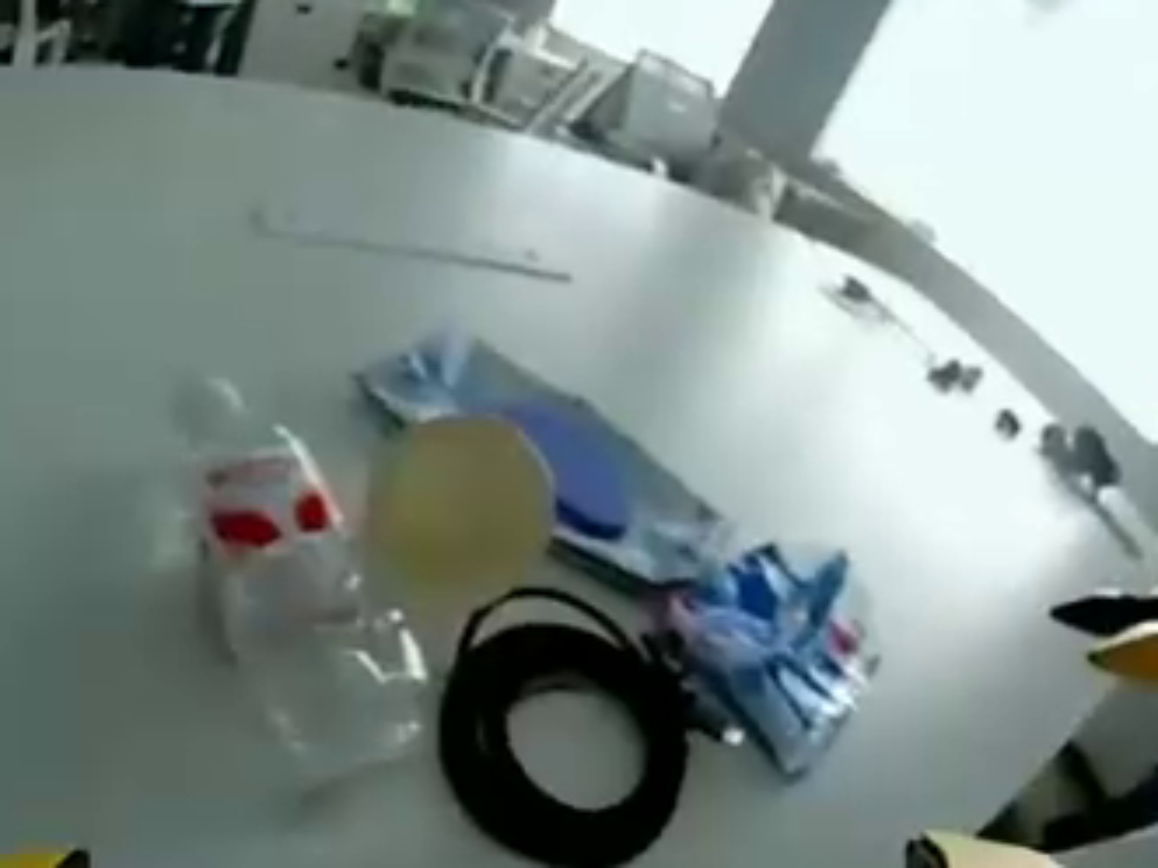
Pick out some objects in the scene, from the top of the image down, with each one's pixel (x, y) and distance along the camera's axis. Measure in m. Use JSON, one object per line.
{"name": "white office chair", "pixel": [533, 64], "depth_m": 2.902}
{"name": "white office chair", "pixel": [565, 106], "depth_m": 1.830}
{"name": "white office chair", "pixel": [662, 117], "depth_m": 2.166}
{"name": "blue round lid", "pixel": [582, 456], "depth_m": 0.425}
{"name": "yellow round lid", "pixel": [460, 509], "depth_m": 0.271}
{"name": "blue plastic wrapper", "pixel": [788, 649], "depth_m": 0.341}
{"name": "clear plastic bottle", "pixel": [337, 673], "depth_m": 0.259}

